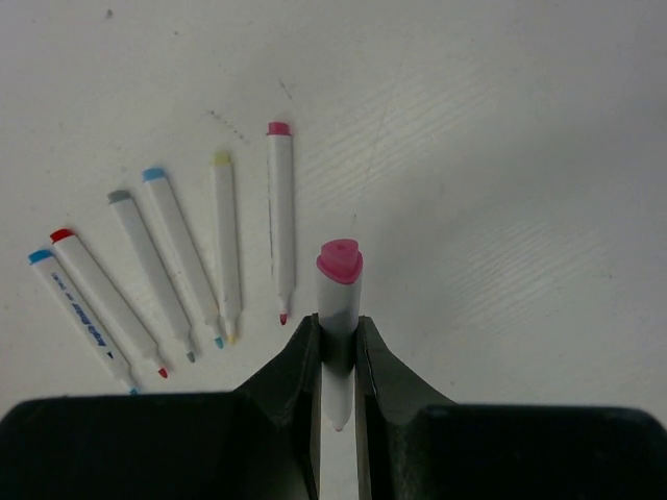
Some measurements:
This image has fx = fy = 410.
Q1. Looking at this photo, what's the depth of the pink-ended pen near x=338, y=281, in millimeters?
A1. 116

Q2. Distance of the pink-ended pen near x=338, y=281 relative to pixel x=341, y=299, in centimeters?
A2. 0.7

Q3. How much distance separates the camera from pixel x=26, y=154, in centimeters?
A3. 24.9

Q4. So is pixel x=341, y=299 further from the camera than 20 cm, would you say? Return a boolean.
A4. false

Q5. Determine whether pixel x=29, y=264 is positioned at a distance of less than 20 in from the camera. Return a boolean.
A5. true

